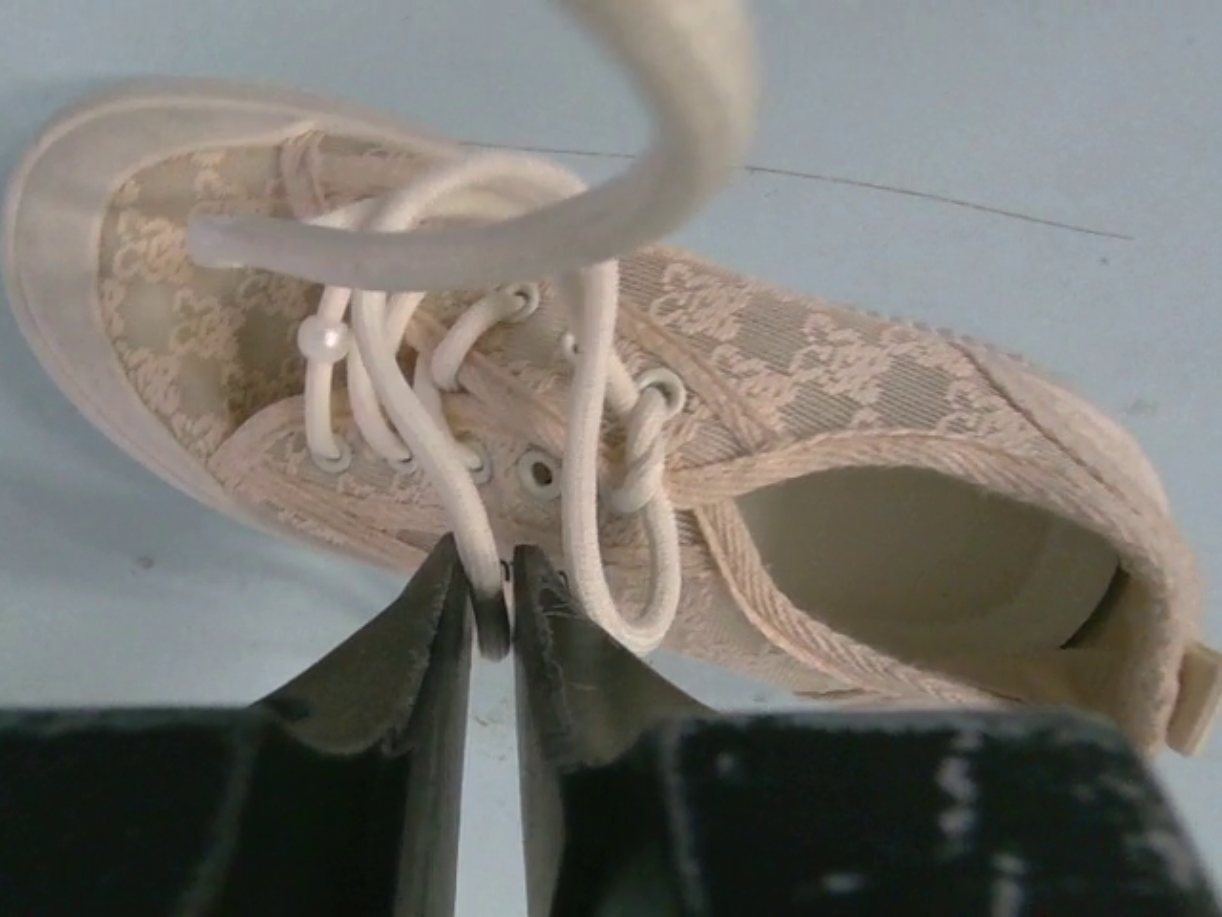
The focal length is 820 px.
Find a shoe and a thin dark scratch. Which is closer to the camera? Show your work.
Shoe: at (888, 520), depth ≈ 15.4 cm
Thin dark scratch: at (753, 170), depth ≈ 19.0 cm
Compare the depths: 15.4 < 19.0
Closer to the camera: shoe
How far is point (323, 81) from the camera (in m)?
0.198
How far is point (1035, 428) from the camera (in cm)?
13.1
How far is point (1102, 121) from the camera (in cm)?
17.8
